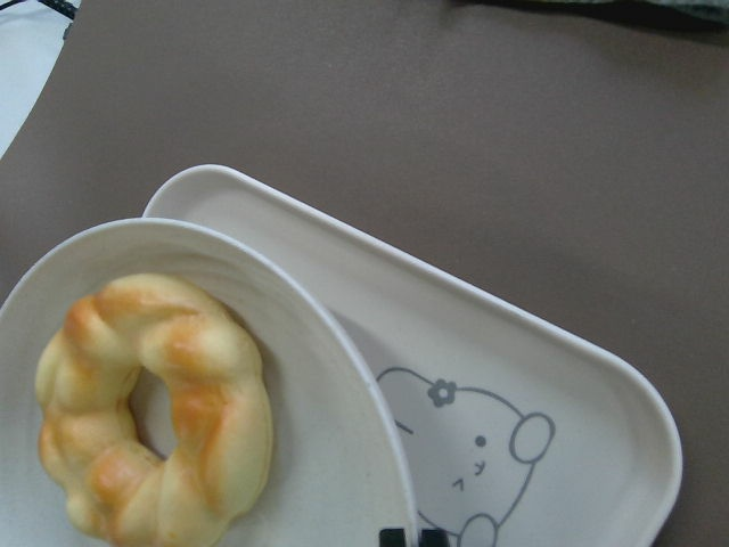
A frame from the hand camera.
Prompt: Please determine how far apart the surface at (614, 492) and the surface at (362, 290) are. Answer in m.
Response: They're about 0.108m apart.

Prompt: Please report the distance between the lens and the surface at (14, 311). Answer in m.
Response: Its depth is about 0.203m.

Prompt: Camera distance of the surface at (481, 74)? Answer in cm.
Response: Approximately 19.3cm.

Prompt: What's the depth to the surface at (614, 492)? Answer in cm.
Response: Its depth is about 16.7cm.

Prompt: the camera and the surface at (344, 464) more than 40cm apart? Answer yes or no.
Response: No

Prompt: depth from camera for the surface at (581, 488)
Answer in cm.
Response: 17.1cm from the camera.

